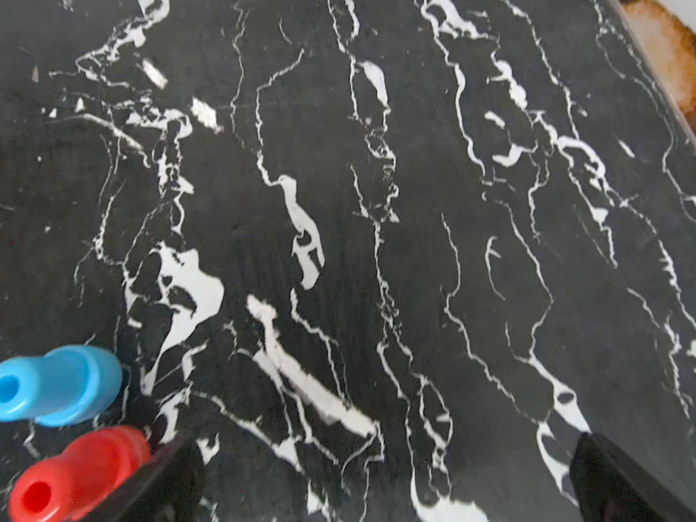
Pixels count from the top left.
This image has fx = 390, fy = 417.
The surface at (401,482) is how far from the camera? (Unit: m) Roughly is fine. 0.16 m.
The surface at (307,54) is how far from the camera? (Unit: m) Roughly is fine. 0.20 m.
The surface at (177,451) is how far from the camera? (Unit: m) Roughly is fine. 0.09 m.
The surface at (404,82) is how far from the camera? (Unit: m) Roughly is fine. 0.20 m.
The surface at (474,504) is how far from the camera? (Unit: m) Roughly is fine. 0.15 m.
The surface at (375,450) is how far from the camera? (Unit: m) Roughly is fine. 0.16 m.
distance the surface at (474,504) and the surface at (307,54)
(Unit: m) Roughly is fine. 0.21 m.
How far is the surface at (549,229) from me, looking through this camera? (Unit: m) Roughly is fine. 0.18 m.
